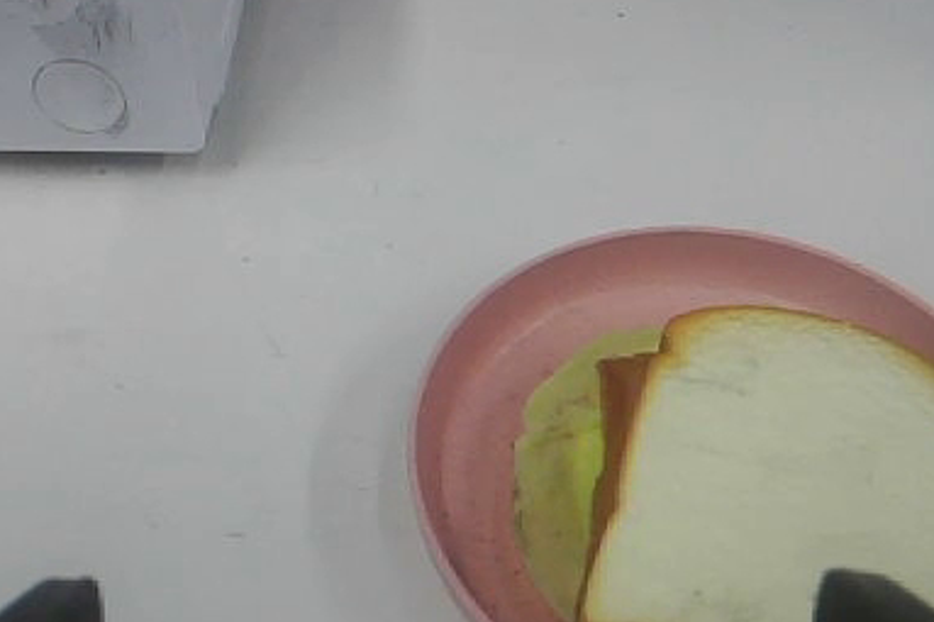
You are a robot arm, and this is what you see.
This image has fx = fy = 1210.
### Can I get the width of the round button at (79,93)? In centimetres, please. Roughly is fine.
about 3 cm

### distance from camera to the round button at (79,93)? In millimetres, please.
about 490 mm

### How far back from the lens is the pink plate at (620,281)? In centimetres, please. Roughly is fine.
about 47 cm

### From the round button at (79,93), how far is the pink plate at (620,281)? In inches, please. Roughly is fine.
about 9 in

